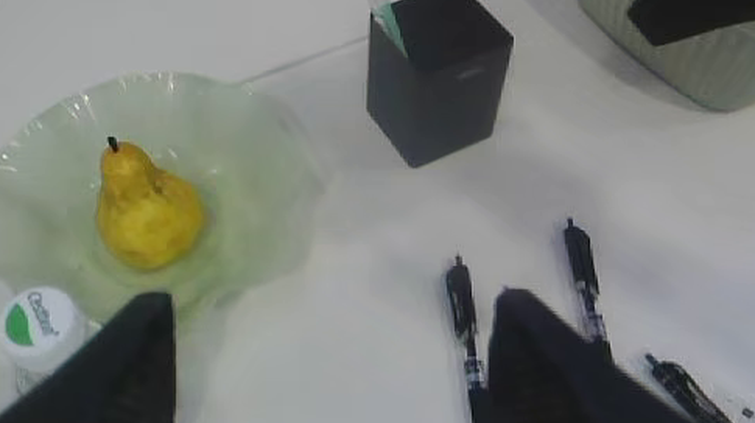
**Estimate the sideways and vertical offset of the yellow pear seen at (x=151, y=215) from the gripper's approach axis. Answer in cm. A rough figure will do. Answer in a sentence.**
Aligning the claw with the yellow pear seen at (x=151, y=215) in the gripper frame takes 11 cm to the left and 14 cm down.

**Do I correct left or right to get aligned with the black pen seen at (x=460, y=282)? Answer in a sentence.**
In the photo, the black pen seen at (x=460, y=282) is found to the right of the gripper.

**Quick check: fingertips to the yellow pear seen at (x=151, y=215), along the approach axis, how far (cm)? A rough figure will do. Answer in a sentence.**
To be level with the yellow pear seen at (x=151, y=215), the gripper must still advance 34 cm.

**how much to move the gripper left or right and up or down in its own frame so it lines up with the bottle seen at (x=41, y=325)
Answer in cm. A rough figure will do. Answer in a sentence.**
The alignment correction needed for the bottle seen at (x=41, y=325) in the end effector's frame is 11 cm to the left and 11 cm down.

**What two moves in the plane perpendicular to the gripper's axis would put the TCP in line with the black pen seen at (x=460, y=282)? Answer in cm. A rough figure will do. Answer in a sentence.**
The sideways and vertical offset from the gripper's axis to the black pen seen at (x=460, y=282) is 9 cm to the right and 19 cm down.

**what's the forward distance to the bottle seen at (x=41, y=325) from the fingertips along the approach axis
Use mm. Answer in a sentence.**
The remaining forward travel before the fingers are even with the bottle seen at (x=41, y=325) is 162 mm.

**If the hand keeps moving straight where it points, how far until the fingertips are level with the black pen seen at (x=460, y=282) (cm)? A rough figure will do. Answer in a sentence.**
In the gripper's forward direction, the gap from the tips to the black pen seen at (x=460, y=282) measures 34 cm.

